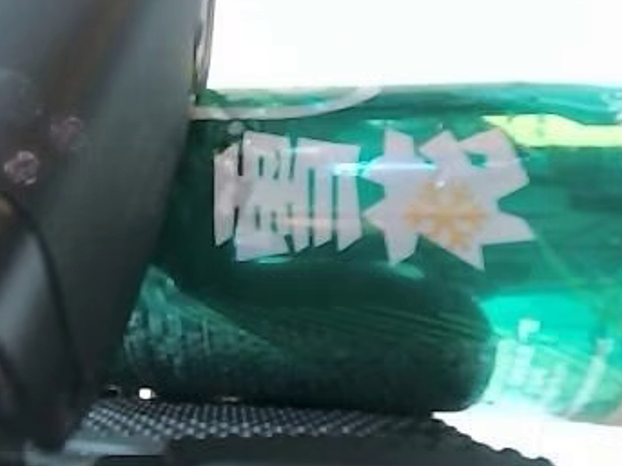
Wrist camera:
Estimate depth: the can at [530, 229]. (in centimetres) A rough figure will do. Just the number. 8
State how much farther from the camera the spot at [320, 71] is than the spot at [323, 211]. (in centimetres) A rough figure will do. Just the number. 18
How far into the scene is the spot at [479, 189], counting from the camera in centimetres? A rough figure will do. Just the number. 8
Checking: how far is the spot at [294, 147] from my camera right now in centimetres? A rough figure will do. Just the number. 8
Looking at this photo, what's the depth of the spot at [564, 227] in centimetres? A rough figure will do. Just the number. 8
